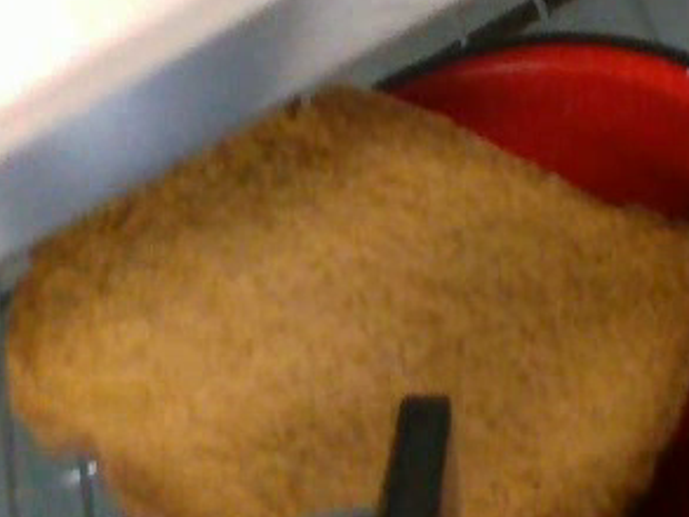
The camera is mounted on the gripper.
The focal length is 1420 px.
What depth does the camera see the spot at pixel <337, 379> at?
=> 28.9 centimeters.
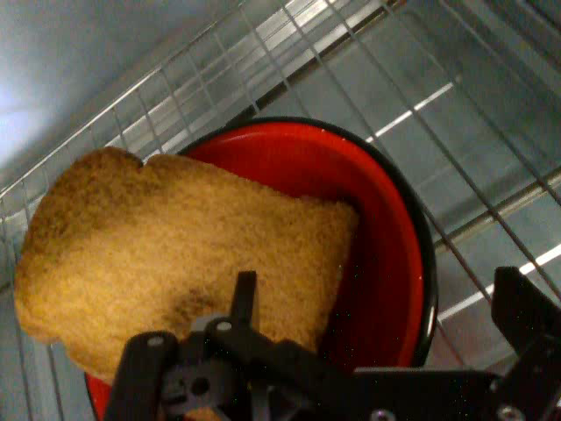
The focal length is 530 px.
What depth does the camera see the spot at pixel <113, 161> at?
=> 24.0 centimeters.
